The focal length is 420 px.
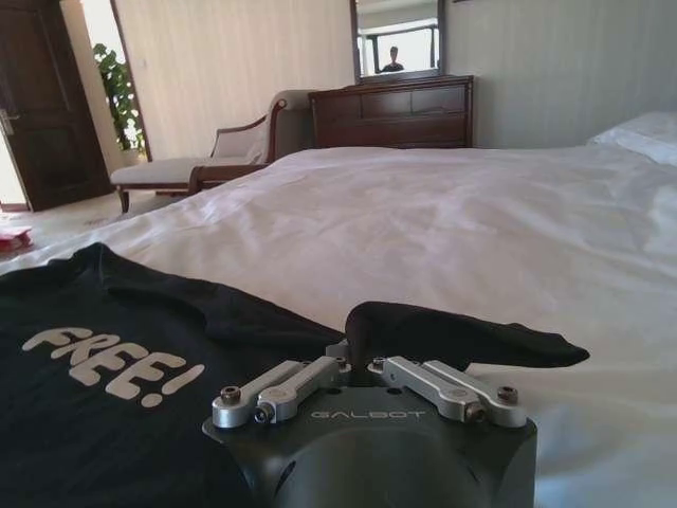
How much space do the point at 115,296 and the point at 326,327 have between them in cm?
24.3

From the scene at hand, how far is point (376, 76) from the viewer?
3254 millimetres

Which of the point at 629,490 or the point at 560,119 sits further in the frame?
the point at 560,119

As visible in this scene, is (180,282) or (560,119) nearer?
(180,282)

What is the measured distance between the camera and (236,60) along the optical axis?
366.6cm

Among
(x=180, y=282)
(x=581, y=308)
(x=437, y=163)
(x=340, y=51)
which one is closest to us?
(x=581, y=308)

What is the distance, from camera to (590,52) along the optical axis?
2.735m

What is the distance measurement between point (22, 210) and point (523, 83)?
15.796ft

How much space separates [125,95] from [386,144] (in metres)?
3.288

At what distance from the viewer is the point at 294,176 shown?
108.8 cm

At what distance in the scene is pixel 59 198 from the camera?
440.0 cm

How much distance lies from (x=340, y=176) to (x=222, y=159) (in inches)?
114.09

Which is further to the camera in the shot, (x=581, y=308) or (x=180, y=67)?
(x=180, y=67)

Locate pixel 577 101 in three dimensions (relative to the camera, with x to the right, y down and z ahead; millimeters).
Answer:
(1694, -1088, 2856)

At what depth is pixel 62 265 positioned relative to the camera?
0.526 metres

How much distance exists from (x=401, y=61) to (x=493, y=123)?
84.1 centimetres

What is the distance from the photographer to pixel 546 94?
290.9cm

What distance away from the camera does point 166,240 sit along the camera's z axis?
2.082 ft

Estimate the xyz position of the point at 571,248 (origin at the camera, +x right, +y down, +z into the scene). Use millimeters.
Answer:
(293, -11, 506)

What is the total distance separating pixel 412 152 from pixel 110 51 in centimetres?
438.3

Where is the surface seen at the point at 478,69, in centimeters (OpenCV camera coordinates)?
(106.1, -137.7, 301.1)

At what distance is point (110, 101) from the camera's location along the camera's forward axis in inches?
184.23

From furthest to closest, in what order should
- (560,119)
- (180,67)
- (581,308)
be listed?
(180,67) → (560,119) → (581,308)
